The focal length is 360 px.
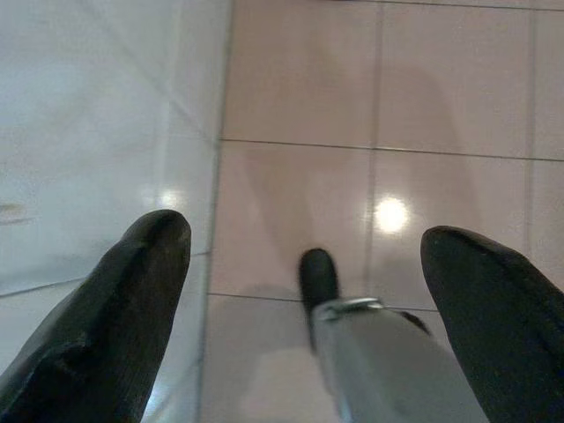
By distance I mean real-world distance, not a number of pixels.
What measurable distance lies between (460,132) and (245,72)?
1.327 feet

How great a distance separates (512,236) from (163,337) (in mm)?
700

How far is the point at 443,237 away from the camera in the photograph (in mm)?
94

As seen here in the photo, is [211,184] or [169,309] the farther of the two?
[211,184]

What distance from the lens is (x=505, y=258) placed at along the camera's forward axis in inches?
2.92

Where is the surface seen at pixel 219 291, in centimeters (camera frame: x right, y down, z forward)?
(-11.6, 14.6, 64.8)

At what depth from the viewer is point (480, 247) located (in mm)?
80

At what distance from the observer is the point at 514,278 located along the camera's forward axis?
6.9cm

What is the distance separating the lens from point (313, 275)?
640 mm

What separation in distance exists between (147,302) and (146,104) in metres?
0.356

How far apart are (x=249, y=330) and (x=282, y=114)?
0.397 metres

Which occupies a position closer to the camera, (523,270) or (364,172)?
(523,270)

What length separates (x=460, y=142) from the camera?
2.104 ft

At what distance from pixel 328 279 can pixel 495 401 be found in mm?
574

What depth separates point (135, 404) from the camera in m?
0.070

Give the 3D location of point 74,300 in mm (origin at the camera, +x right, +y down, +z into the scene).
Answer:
(-37, 16, 62)

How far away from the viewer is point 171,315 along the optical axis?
3.52 inches

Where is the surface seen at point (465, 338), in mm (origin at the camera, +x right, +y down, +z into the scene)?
(42, 30, 82)

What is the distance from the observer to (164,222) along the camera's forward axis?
0.090 metres

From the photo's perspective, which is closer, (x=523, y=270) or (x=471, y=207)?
(x=523, y=270)

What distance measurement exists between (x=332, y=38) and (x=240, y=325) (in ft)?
1.800
